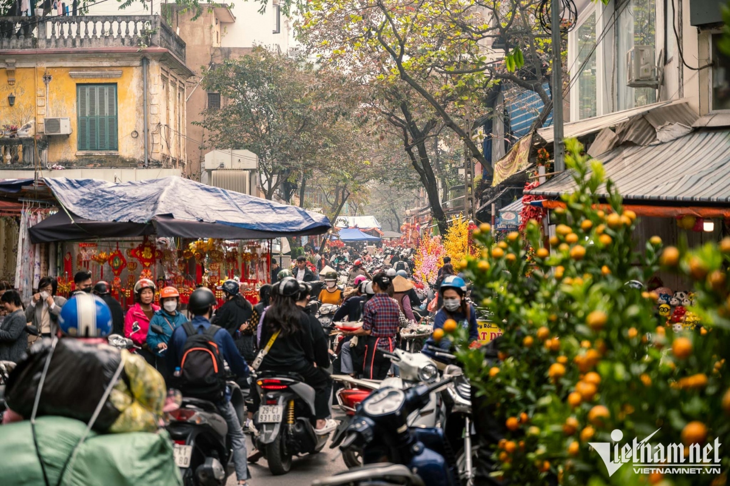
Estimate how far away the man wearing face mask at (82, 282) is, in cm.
1039.8
